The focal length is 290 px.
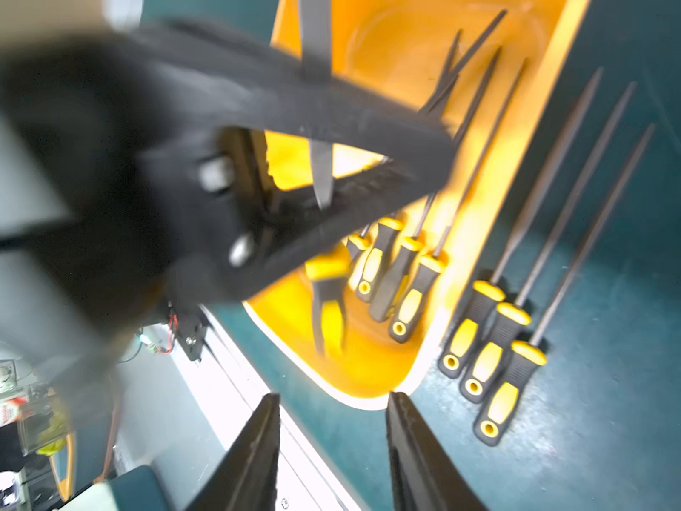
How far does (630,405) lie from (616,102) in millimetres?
139

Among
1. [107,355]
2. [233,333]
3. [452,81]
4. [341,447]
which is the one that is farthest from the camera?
[233,333]

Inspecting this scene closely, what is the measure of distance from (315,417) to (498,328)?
0.565 feet

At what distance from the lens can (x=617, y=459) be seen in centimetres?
15.6

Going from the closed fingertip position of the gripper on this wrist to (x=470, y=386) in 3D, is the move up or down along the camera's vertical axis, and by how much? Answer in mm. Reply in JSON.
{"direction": "down", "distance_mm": 26}

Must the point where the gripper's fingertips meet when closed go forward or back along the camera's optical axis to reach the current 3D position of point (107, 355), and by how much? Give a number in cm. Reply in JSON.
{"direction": "back", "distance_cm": 2.7}

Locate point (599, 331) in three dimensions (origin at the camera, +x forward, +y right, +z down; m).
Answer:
(0.158, 0.132, 0.036)

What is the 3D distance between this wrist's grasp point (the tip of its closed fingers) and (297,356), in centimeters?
8.7

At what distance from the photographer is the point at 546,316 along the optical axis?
169 millimetres

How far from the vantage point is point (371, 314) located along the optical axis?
21.5 cm

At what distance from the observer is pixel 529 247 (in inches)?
6.77

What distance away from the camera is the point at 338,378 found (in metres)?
0.174

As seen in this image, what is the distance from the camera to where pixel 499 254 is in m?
0.180

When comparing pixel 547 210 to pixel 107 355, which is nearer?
pixel 107 355

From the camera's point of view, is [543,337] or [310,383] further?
[310,383]

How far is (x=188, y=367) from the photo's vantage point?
1.229 ft

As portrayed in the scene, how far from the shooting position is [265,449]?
8.3 centimetres

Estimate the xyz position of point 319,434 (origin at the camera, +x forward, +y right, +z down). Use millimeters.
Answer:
(258, -19, 151)

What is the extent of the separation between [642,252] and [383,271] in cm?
13.1

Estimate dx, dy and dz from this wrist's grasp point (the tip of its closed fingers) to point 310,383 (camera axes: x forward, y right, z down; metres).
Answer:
(0.166, -0.021, 0.059)

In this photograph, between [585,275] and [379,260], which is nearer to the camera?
[585,275]

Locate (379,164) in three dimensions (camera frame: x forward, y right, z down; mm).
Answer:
(90, 12, -26)

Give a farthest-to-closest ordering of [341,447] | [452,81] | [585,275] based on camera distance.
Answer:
[341,447] > [452,81] > [585,275]

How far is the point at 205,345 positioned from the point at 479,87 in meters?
0.369

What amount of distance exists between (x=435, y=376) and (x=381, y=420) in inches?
2.27

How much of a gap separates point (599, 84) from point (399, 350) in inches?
6.95

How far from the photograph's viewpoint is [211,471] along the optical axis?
14.02 inches
